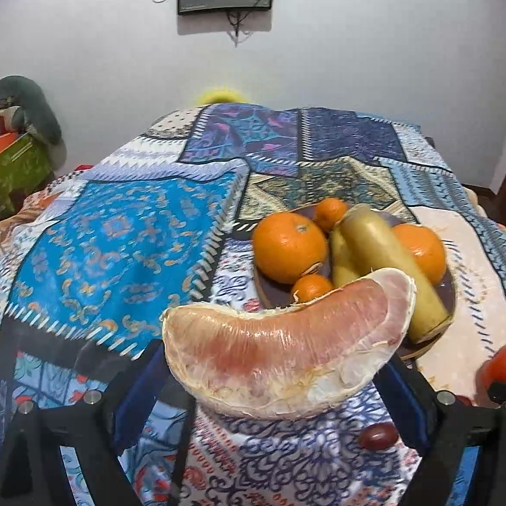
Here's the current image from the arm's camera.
The large orange is approximately 5.9 centimeters in width.
Checking the patterned bedspread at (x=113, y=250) against the peeled pomelo segment, the one with less depth is the peeled pomelo segment.
Measured from the camera, the large orange is 19.8 centimeters away.
